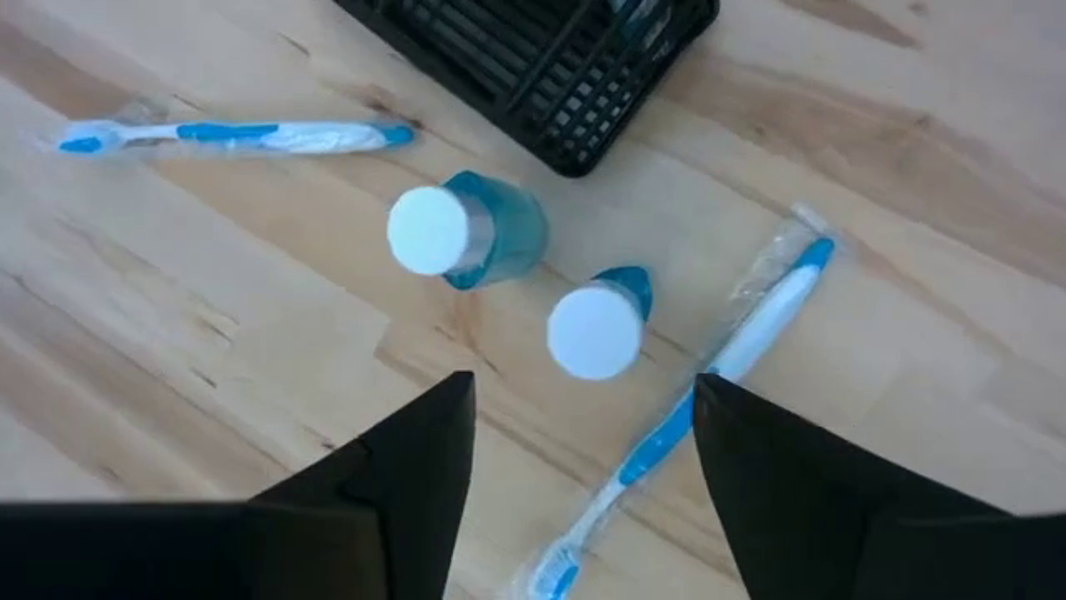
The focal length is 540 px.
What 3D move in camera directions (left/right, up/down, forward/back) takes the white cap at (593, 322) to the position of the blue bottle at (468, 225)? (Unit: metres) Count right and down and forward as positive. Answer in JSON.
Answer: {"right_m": -0.030, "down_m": -0.024, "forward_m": 0.007}
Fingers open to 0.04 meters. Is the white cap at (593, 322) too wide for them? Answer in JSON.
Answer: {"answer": false}
